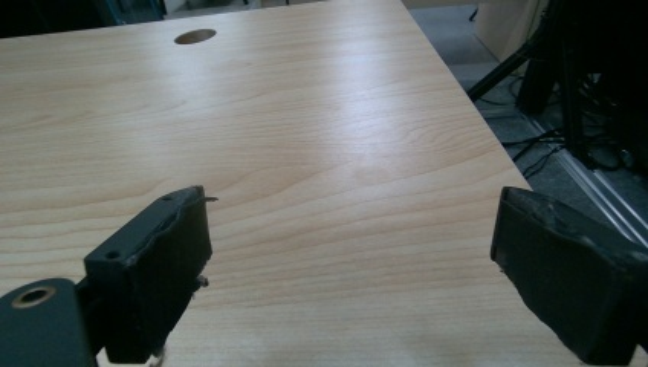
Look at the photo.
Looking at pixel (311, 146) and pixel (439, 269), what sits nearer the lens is pixel (439, 269).
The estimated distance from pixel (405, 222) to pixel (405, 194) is 1.8 cm.
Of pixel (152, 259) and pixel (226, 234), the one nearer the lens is pixel (152, 259).
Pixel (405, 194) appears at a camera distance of 16.9 cm.
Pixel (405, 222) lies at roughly 15.7 cm from the camera.
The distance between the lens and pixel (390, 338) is 11.8 cm.
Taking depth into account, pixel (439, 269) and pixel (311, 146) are 10.8 cm apart.
